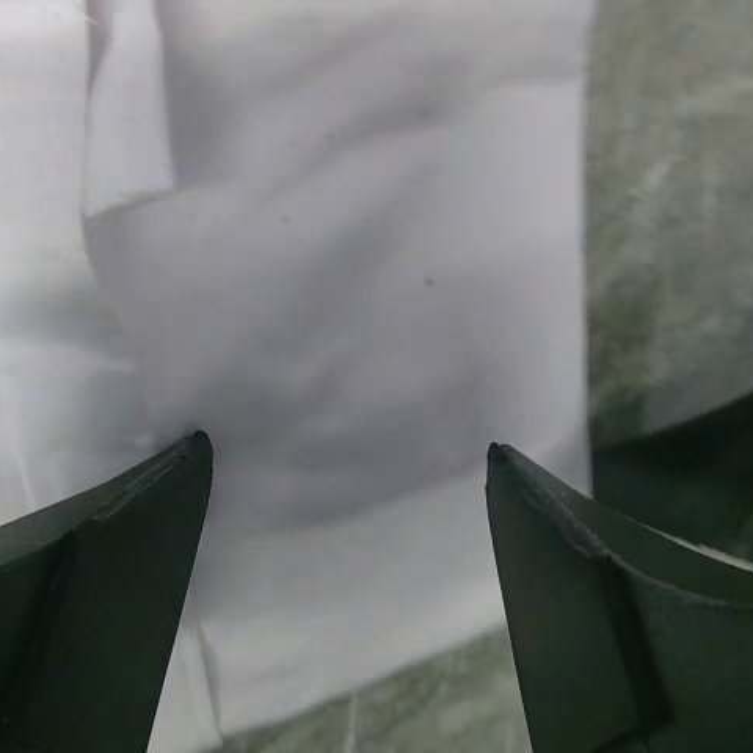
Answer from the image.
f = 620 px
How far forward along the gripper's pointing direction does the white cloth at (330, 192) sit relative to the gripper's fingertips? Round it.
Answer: Approximately 6 cm.
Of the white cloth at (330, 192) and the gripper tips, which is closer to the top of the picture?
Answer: The white cloth at (330, 192).
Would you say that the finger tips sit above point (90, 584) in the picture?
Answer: Yes.
